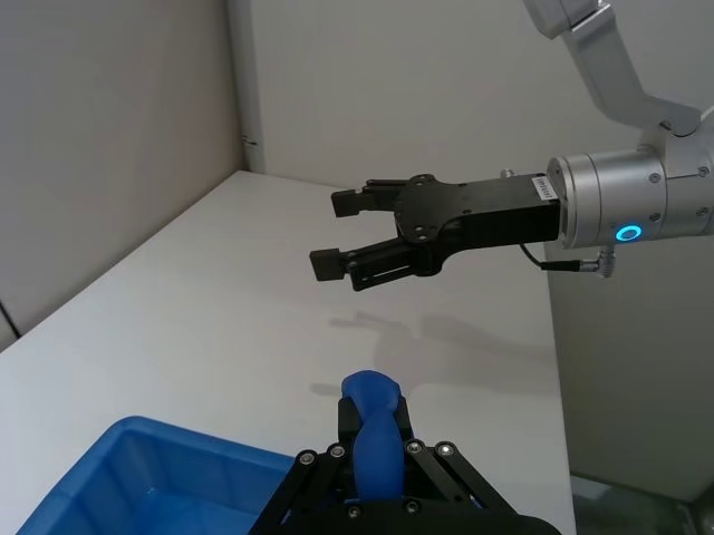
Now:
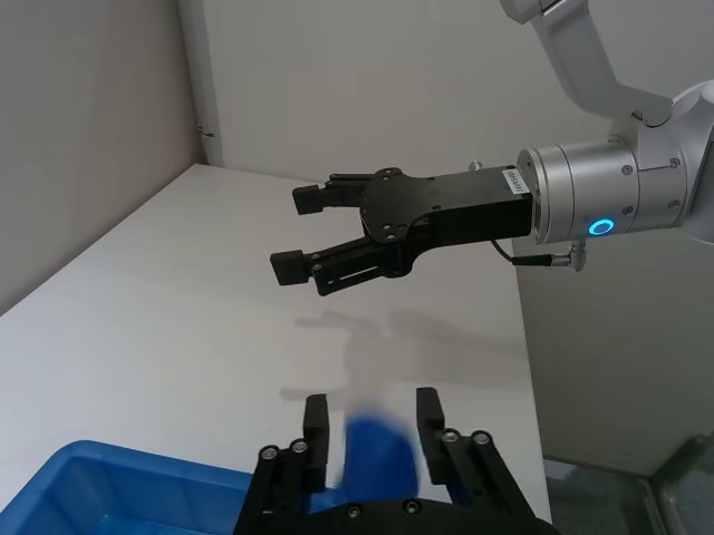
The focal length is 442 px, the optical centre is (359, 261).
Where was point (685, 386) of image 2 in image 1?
out of view
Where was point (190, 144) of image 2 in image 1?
[234, 152]
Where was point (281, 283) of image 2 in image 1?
[318, 279]
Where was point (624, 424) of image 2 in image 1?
[660, 444]
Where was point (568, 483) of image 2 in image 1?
[600, 503]
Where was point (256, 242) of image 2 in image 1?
[293, 245]
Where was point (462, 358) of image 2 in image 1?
[490, 363]
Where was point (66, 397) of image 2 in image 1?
[118, 381]
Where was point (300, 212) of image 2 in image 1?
[338, 214]
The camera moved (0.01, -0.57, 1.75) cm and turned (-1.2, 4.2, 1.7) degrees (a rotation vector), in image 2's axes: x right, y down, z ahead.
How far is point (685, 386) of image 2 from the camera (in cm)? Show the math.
Same point in image 1: out of view, so can't triangulate
Depth ~ 71.4 cm
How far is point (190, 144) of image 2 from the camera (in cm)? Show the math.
Same point in image 1: (234, 152)
Lens distortion: small
Corrected for the turn = (234, 152) rotated by (1.2, -4.2, -1.7) degrees = (194, 144)
Parallax in x = 194 - 190 = 4 px, too small to triangulate
Depth ~ 68.7 cm
